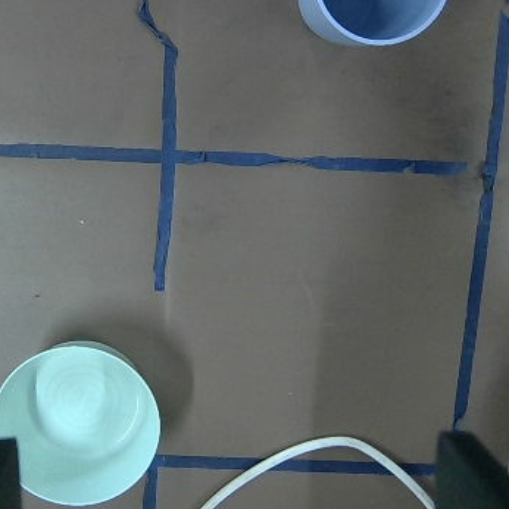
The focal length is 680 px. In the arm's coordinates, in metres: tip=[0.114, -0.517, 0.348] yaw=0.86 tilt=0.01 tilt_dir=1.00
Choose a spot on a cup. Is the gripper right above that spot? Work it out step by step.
Cup: pixel (77, 406)
Where the gripper would land: (189, 239)
Gap right in the picture ≈ -0.088 m
Gap up in the picture ≈ -0.128 m
Picture right, in the arm's axes = (cos(yaw), sin(yaw)) = (cos(0.86), sin(0.86)) = (0.652, 0.758)
Picture up, in the arm's axes = (-sin(yaw), cos(yaw)) = (-0.758, 0.652)
Move = gap right × picture right + gap up × picture up = -0.088 × (0.652, 0.758) + (-0.128) × (-0.758, 0.652) = (0.040, -0.150) m
New position = tip + move = (0.114, -0.517) + (0.040, -0.150) = (0.154, -0.667) m
Length of the move = √(0.040² + (-0.150)²) = 0.155 m
Lined up (within 0.02 m)? 0.155 ≥ 0.02, so no
